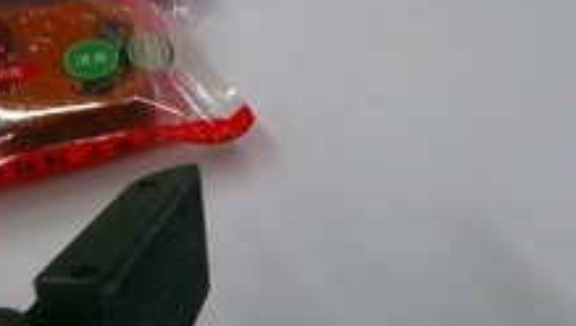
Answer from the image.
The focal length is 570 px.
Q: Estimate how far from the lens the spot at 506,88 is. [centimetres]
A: 22.7
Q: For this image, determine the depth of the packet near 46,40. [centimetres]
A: 20.8
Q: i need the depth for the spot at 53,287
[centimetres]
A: 6.8
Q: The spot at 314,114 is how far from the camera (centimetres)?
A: 21.8
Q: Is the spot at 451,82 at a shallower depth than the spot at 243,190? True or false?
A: false
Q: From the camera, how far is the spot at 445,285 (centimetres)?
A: 17.9
